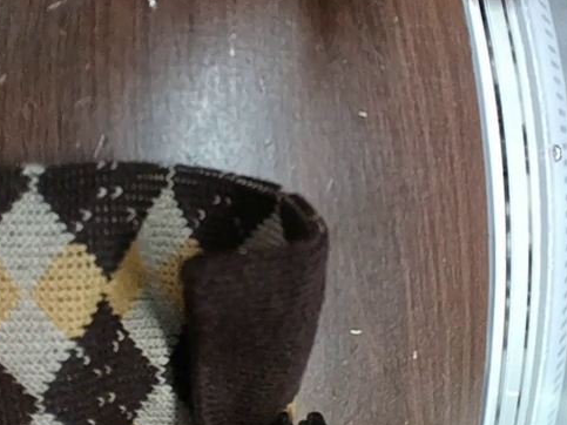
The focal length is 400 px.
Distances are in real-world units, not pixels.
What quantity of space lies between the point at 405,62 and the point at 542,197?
5.07 inches

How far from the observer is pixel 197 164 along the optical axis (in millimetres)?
86

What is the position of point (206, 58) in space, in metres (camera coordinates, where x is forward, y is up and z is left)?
(0.086, 0.036, 0.018)

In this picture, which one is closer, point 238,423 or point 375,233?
point 238,423

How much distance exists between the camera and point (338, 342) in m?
0.109

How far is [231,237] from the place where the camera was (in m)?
0.081

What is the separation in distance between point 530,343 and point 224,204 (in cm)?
20.6

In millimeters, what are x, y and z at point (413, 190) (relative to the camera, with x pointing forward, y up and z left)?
(127, 7, -43)

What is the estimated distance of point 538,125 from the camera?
18.6 centimetres

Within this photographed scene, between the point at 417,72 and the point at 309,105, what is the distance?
0.052 meters

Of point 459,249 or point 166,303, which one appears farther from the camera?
point 459,249

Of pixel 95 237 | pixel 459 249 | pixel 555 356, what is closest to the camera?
pixel 95 237

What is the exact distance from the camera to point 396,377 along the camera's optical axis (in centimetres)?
12.4

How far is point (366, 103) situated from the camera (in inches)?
4.50

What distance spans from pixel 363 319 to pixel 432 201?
0.163 ft

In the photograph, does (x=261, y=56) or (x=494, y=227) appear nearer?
(x=261, y=56)

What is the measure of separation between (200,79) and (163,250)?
40mm

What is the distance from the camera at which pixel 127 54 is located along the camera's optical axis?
0.076m

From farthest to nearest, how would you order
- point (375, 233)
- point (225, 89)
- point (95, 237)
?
point (375, 233), point (225, 89), point (95, 237)

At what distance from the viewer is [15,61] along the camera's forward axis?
0.063 metres

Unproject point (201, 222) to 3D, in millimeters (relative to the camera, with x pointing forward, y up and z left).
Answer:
(78, -2, 16)

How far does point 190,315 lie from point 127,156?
1.37 inches

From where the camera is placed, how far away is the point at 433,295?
13.4cm
